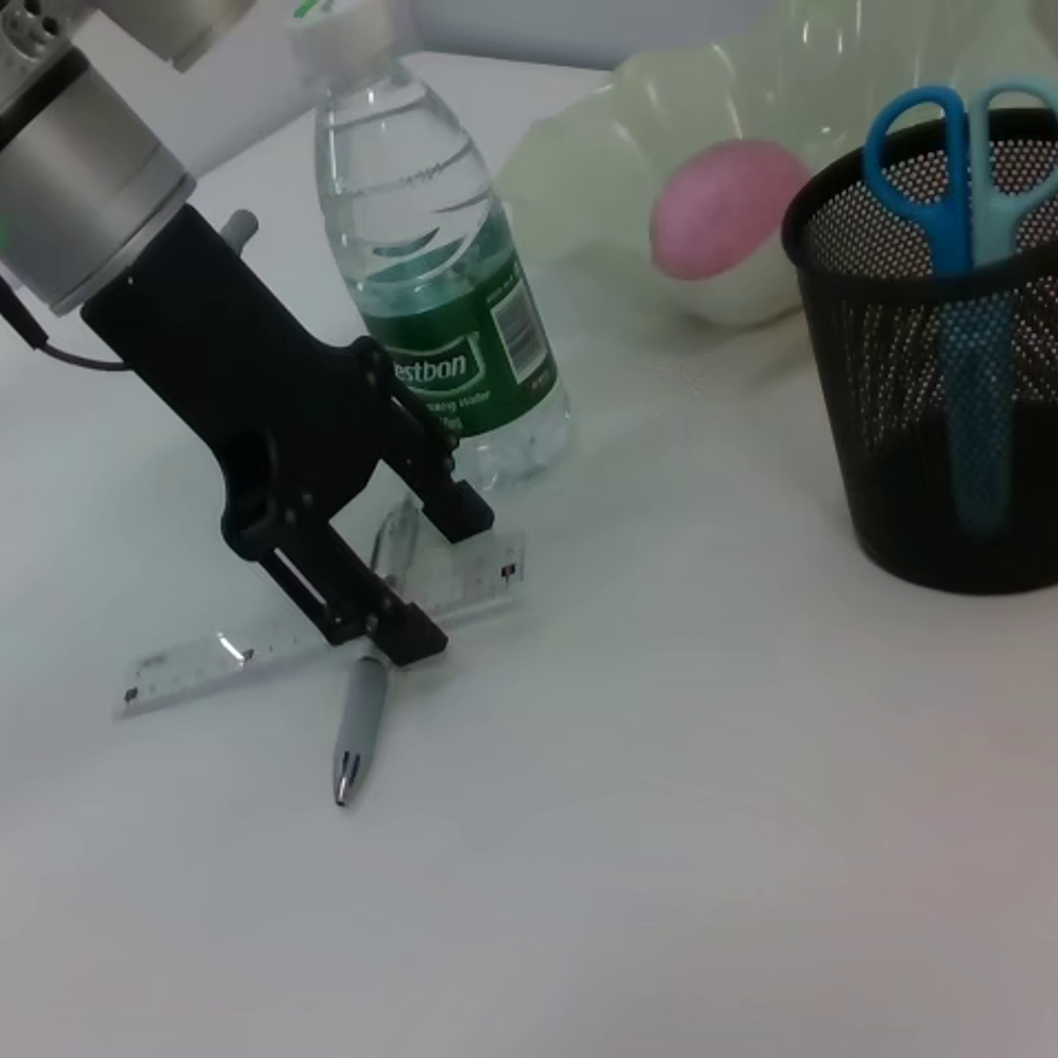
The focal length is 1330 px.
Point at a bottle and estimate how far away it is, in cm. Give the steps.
Pixel: (436, 270)
Opposite edges: (336, 267), (503, 208)
Size in pixels = √((503 - 336)² + (267 - 208)²) = 177 px
Physical size ≈ 5.9 cm
Depth = focal length · physical size / size in pixels = 1330 · 5.9 / 177 = 44.3 cm
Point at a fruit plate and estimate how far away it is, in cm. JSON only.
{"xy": [619, 133], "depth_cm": 60.4}
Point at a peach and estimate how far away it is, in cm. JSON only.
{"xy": [729, 199], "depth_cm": 48.4}
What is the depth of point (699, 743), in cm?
36.5
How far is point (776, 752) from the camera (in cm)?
35.3
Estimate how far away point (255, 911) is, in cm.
37.9
